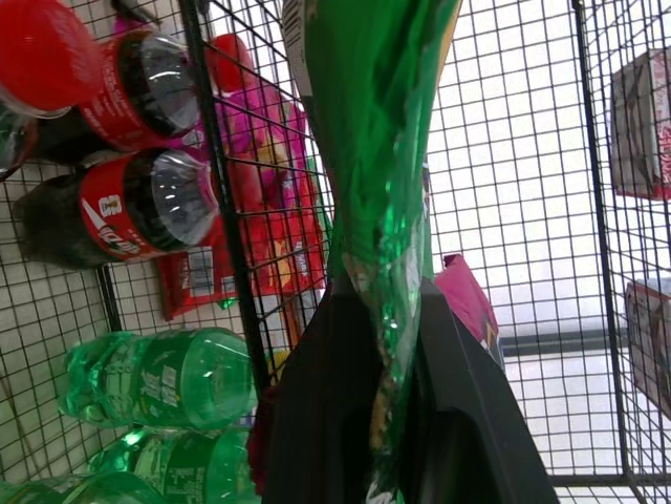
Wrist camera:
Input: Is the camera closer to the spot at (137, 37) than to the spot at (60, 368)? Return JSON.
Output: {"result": true}
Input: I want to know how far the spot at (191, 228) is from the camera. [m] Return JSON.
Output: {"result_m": 0.225}
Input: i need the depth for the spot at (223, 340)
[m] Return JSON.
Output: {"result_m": 0.245}
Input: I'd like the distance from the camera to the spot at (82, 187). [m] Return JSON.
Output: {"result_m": 0.217}
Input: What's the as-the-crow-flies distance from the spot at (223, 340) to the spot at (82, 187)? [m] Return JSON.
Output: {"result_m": 0.114}
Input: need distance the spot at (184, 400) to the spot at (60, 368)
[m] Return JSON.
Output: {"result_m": 0.104}
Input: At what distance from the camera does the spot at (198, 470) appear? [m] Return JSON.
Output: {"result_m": 0.231}
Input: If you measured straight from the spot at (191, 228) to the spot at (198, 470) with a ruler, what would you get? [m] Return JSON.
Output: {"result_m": 0.137}
